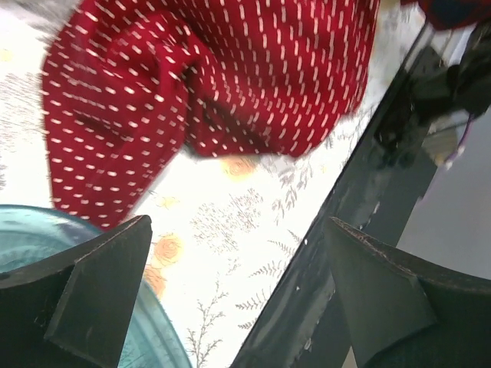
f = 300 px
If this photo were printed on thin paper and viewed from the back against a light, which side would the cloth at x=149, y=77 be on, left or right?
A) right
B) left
A

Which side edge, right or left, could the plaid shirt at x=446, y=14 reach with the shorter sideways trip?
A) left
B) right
B

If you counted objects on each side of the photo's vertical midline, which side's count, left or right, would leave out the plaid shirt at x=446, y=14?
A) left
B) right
A

